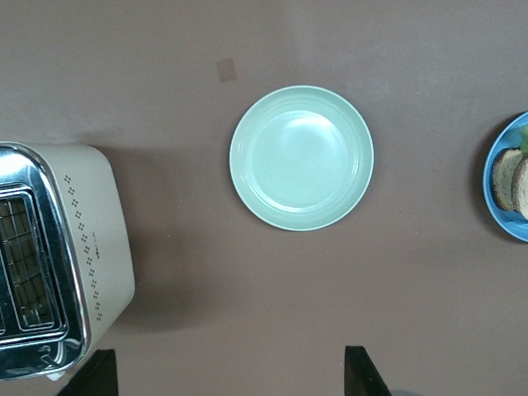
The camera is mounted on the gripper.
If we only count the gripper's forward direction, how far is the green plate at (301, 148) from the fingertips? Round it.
Approx. 39 centimeters
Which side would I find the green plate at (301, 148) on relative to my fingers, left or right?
Right
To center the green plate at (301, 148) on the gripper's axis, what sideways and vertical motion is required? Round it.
Right: 7 centimeters, up: 11 centimeters
